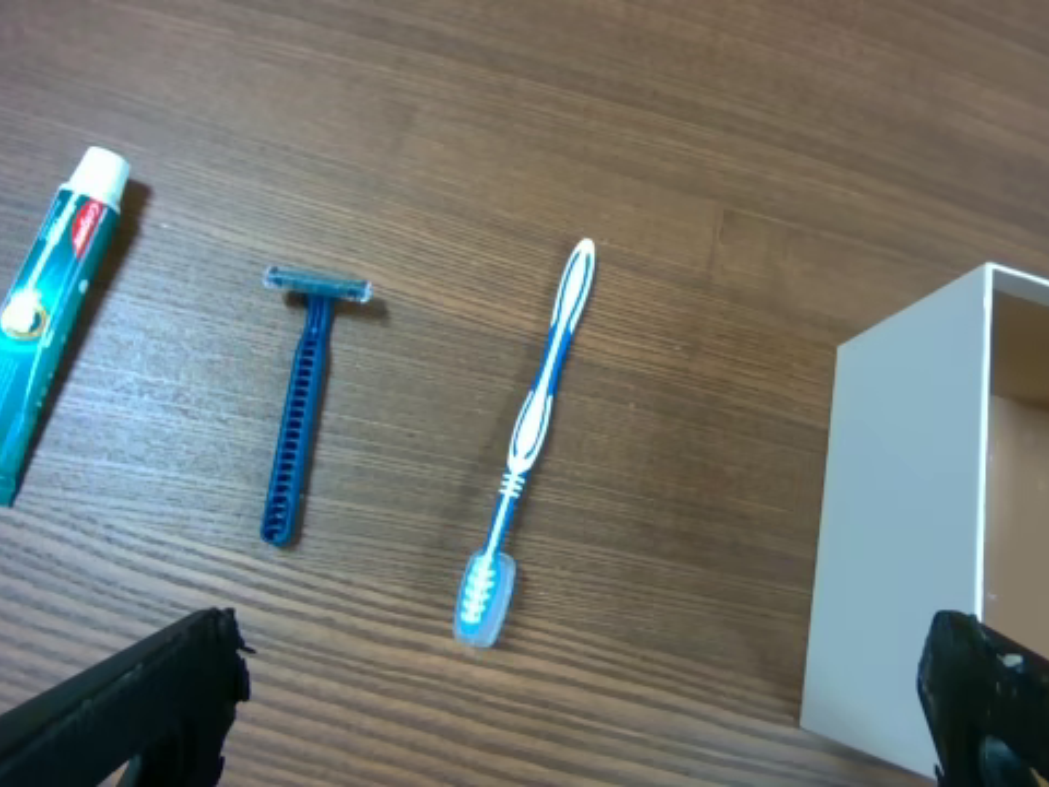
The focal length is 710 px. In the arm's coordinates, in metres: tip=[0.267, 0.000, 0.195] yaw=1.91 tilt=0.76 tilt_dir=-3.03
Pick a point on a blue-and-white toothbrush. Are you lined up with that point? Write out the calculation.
Blue-and-white toothbrush: pixel (488, 580)
Where the gripper would land if lowered vertically: (477, 613)
Offset right in the picture ≈ 0.004 m
Offset up in the picture ≈ 0.012 m
Picture right, in the arm's axes = (cos(yaw), sin(yaw)) = (cos(1.91), sin(1.91)) = (-0.333, 0.943)
Picture up, in the arm's axes = (-sin(yaw), cos(yaw)) = (-0.943, -0.333)
Move = offset right × picture right + offset up × picture up = 0.004 × (-0.333, 0.943) + 0.012 × (-0.943, -0.333) = (-0.013, 0.000) m
New position = tip + move = (0.267, 0.000) + (-0.013, 0.000) = (0.254, 0.000) m
Length of the move = √((-0.013)² + 0.000²) = 0.013 m
Lined up (within 0.02 m)? 0.013 < 0.02, so yes
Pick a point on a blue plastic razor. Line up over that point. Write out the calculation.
Blue plastic razor: pixel (324, 287)
Where the gripper would land if lowered vertically: (477, 613)
Offset right in the picture ≈ -0.069 m
Offset up in the picture ≈ 0.129 m
Picture right, in the arm's axes = (cos(yaw), sin(yaw)) = (cos(1.91), sin(1.91)) = (-0.333, 0.943)
Picture up, in the arm's axes = (-sin(yaw), cos(yaw)) = (-0.943, -0.333)
Move = offset right × picture right + offset up × picture up = -0.069 × (-0.333, 0.943) + 0.129 × (-0.943, -0.333) = (-0.099, -0.108) m
New position = tip + move = (0.267, 0.000) + (-0.099, -0.108) = (0.168, -0.108) m
Length of the move = √((-0.099)² + (-0.108)²) = 0.147 m
Already lined up (within 0.02 m)? 0.147 ≥ 0.02, so no
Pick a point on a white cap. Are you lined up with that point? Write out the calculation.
White cap: pixel (99, 173)
Where the gripper would land if lowered vertically: (477, 613)
Offset right in the picture ≈ -0.160 m
Offset up in the picture ≈ 0.169 m
Picture right, in the arm's axes = (cos(yaw), sin(yaw)) = (cos(1.91), sin(1.91)) = (-0.333, 0.943)
Picture up, in the arm's axes = (-sin(yaw), cos(yaw)) = (-0.943, -0.333)
Move = offset right × picture right + offset up × picture up = -0.160 × (-0.333, 0.943) + 0.169 × (-0.943, -0.333) = (-0.106, -0.207) m
New position = tip + move = (0.267, 0.000) + (-0.106, -0.207) = (0.161, -0.207) m
Length of the move = √((-0.106)² + (-0.207)²) = 0.233 m
Lined up (within 0.02 m)? 0.233 ≥ 0.02, so no
